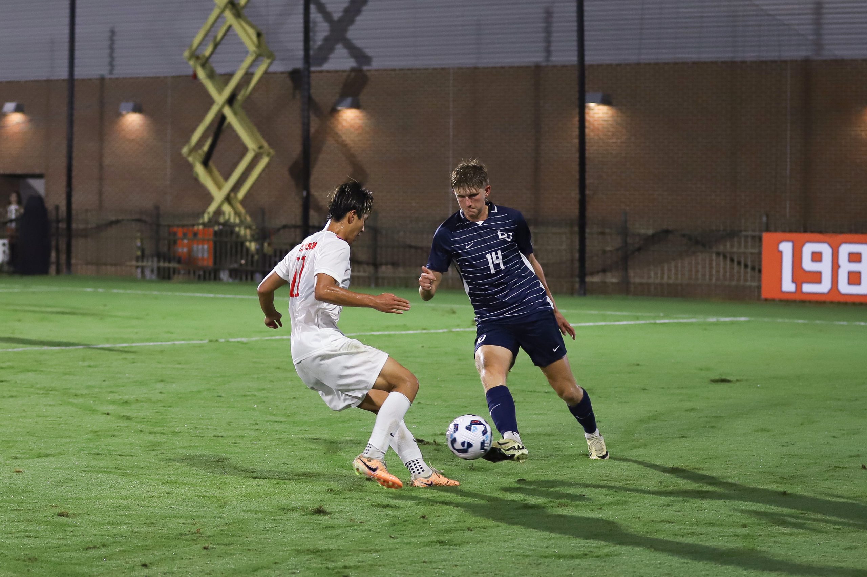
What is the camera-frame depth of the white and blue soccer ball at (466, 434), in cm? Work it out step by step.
Edges: (445, 436), (492, 436)
Real size parallel to the image plane ≈ 27.0 cm
Size in pixels = 492 - 445 = 47 px
Focal length ≈ 1160 px
Distance = focal length * real size / size in pixels = 1160 * 27.0 / 47 = 666.4 cm
